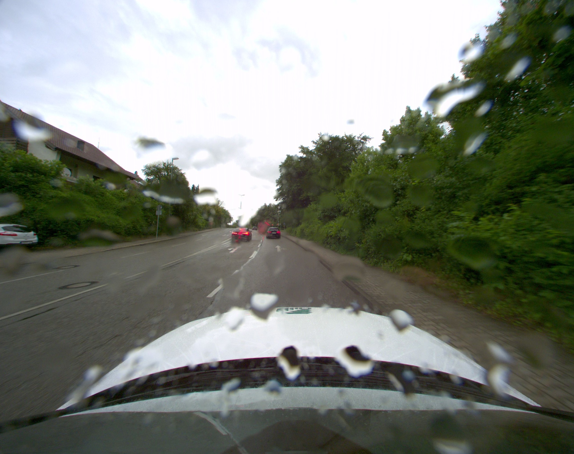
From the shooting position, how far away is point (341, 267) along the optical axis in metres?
7.36

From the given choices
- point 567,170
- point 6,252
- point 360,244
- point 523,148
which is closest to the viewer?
point 567,170

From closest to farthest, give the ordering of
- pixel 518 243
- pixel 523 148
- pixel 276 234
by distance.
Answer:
pixel 518 243 → pixel 523 148 → pixel 276 234

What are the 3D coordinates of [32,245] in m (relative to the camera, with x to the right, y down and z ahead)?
(-14.54, 1.11, 12.06)

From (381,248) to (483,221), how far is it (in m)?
3.36

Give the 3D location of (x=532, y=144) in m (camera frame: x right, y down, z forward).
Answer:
(4.87, -1.61, 4.33)

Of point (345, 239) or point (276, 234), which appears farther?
point (276, 234)

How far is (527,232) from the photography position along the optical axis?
3227 millimetres

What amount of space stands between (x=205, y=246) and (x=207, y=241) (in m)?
5.65

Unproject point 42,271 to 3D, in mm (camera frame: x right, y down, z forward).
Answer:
(-9240, 1663, 7985)

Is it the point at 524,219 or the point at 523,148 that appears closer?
the point at 524,219

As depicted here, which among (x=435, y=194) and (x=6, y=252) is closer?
(x=435, y=194)

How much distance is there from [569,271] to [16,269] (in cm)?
1508

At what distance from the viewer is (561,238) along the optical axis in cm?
274

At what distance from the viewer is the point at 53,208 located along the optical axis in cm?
1347

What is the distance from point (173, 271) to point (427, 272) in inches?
317

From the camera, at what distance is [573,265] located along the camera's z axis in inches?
103

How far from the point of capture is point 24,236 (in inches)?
460

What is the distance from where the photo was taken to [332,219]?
1592 cm

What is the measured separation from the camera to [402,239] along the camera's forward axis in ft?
21.5

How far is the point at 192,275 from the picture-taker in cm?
692

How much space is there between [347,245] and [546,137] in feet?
26.4

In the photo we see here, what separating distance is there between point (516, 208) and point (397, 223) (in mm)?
3796
